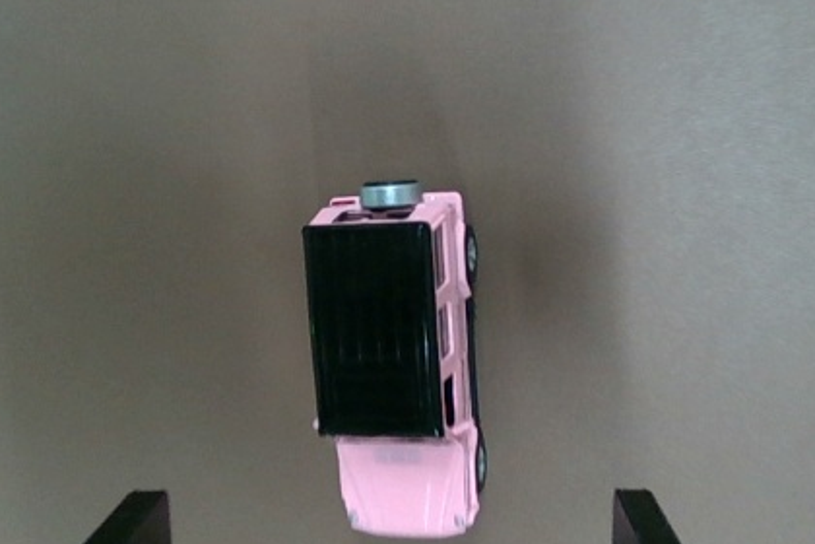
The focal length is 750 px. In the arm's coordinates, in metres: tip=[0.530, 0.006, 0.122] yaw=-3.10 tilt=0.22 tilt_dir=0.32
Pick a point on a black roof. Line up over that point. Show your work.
Black roof: at (367, 271)
Where the gripper would land: (474, 355)
Gap right in the picture: about -0.029 m
Gap up in the picture: about 0.035 m
Picture right, in the arm's axes = (cos(yaw), sin(yaw)) = (cos(-3.10), sin(-3.10)) = (-0.999, -0.042)
Picture up, in the arm's axes = (-sin(yaw), cos(yaw)) = (0.042, -0.999)
Move = gap right * picture right + gap up * picture up = -0.029 * (-0.999, -0.042) + 0.035 * (0.042, -0.999) = (0.030, -0.034) m
Target = tip + move = (0.530, 0.006) + (0.030, -0.034) = (0.560, -0.028) m
Length of the move = sqrt(0.030^2 + (-0.034)^2) = 0.045 m
Lined up to begin with (within 0.02 m)? 0.045 >= 0.02, so no
